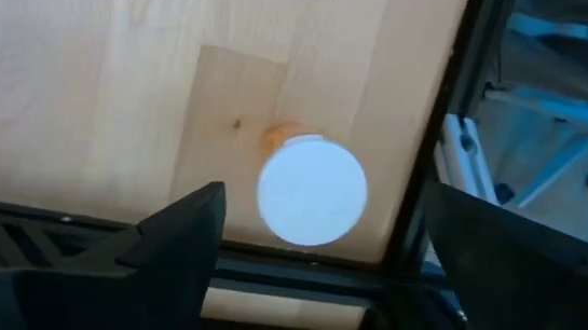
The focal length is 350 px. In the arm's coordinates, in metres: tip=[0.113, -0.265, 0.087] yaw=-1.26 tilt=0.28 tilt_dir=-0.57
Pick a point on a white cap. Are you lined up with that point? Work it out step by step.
White cap: at (312, 179)
Spot straight below the gripper: (297, 172)
Error right in the image ~ 0.006 m
Error up in the image ~ -0.004 m
Image right, in the arm's axes = (cos(yaw), sin(yaw)) = (cos(-1.26), sin(-1.26)) = (0.306, -0.952)
Image up, in the arm's axes = (-sin(yaw), cos(yaw)) = (0.952, 0.306)
Move = error right * image right + error up * image up = 0.006 * (0.306, -0.952) + (-0.004) * (0.952, 0.306) = (-0.002, -0.007) m
Target = tip + move = (0.113, -0.265) + (-0.002, -0.007) = (0.111, -0.272) m
Length of the move = sqrt((-0.002)**2 + (-0.007)**2) = 0.007 m
Lined up (within 0.02 m)? 0.007 < 0.02, so yes
